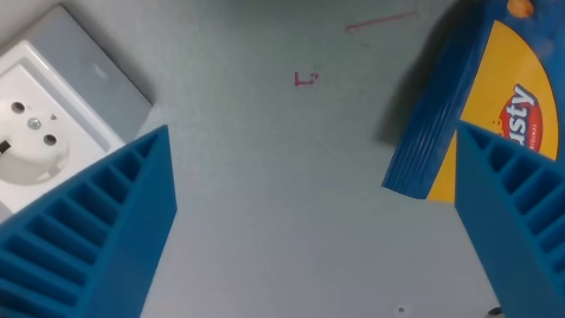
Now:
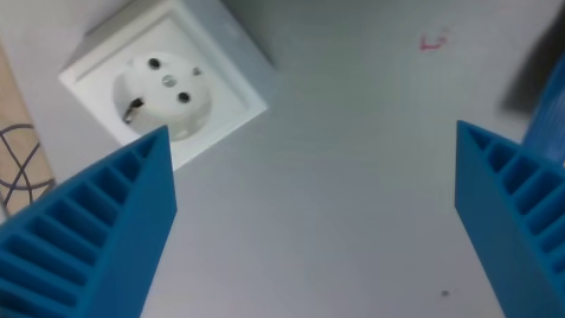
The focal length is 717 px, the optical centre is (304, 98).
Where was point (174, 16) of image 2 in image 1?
[25, 61]
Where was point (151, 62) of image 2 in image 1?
[15, 105]
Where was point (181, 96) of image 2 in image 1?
[48, 138]
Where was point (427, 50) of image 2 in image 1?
[299, 86]
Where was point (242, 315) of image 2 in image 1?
out of view
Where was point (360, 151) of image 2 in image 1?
[245, 184]
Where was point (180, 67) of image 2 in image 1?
[41, 110]
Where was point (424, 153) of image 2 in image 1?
[308, 185]
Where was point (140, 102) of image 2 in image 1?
[7, 145]
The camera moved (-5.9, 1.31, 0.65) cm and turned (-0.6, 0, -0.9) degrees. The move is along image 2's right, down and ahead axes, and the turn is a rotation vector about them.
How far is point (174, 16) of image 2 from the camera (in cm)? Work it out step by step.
Same point in image 1: (25, 61)
Lens distortion: small
Corrected for the turn = (25, 61) rotated by (0.6, 0, 0.9) degrees = (25, 49)
Parallax in x = 25 − 174 = -149 px
Pixels from centre = 25 − 304 = -279 px
Depth = (focal length × move right − pixels from centre × move ahead) ÷ parallax = (717 × (-5.9) − (-279) × 0.65) ÷ (-149) = (-4230.3 − (-181.35)) ÷ (-149) = -4048.95 ÷ (-149) = 27.2 cm
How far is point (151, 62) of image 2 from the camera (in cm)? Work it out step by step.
Same point in image 1: (15, 105)
Lens distortion: small
Corrected for the turn = (15, 105) rotated by (0.6, 0, 0.9) degrees = (15, 93)
Parallax in x = 15 − 151 = -136 px
Pixels from centre = 15 − 304 = -289 px
Depth = (focal length × move right − pixels from centre × move ahead) ÷ parallax = (717 × (-5.9) − (-289) × 0.65) ÷ (-136) = (-4230.3 − (-187.85)) ÷ (-136) = -4042.45 ÷ (-136) = 29.7 cm
